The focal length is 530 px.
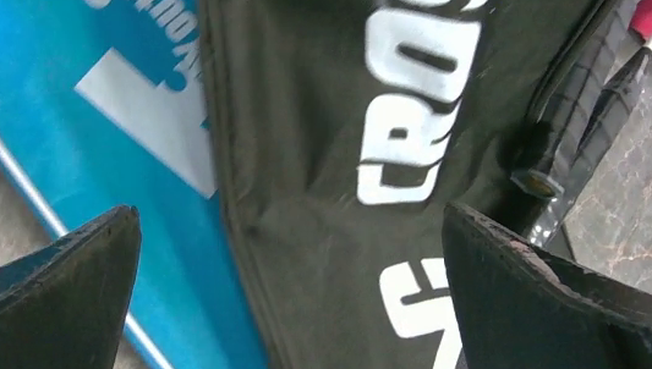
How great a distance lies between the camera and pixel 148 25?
0.797 feet

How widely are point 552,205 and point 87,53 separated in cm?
28.8

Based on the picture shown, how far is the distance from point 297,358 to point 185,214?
9.4 cm

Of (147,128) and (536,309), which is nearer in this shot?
(536,309)

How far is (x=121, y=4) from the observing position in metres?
0.236

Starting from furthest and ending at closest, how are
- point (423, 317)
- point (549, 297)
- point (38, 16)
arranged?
point (423, 317) → point (38, 16) → point (549, 297)

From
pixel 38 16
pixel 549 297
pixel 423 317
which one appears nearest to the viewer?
pixel 549 297

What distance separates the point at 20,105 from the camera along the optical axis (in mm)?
222

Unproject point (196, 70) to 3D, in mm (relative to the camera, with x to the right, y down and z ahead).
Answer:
(-65, -57, 256)

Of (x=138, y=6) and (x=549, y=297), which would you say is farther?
(x=138, y=6)

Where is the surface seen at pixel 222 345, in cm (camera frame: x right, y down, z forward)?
(-5.2, 7.9, 26.4)

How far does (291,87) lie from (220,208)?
69mm

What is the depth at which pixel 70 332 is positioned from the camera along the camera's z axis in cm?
10.2

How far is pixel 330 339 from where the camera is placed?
0.941ft

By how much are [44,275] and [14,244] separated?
7.45 inches

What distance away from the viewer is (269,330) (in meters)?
0.265

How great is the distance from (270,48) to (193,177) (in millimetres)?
82

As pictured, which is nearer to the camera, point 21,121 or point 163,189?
point 21,121

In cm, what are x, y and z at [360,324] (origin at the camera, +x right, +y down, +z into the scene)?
(1.8, 7.6, 29.7)

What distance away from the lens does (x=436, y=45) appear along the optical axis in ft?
0.710

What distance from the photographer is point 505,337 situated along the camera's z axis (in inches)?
4.23

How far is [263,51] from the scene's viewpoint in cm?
21.1

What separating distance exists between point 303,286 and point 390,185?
69 mm
